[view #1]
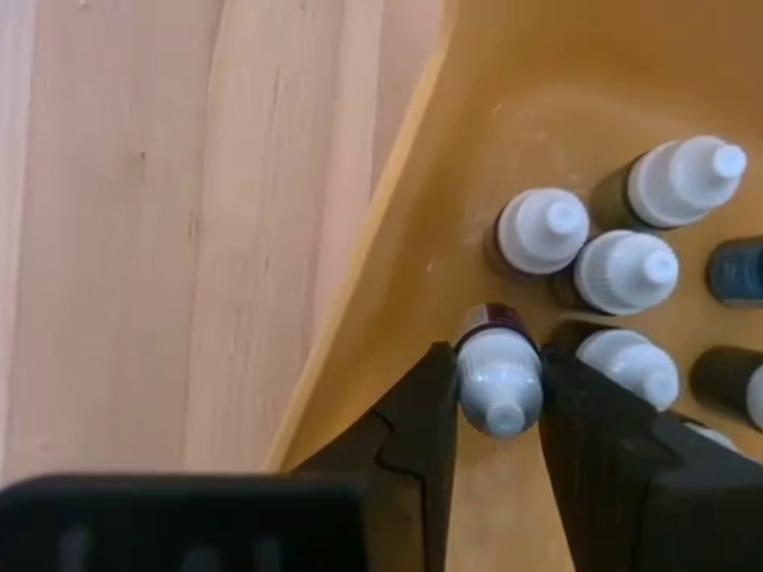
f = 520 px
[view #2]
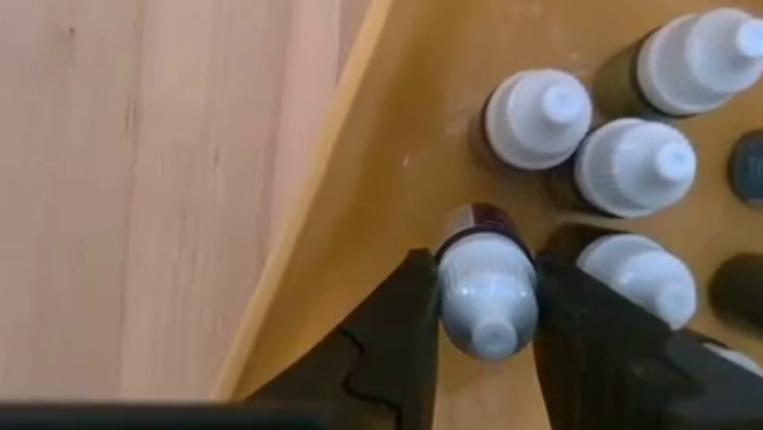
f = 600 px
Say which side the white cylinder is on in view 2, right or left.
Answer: Right.
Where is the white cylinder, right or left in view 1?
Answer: Right.
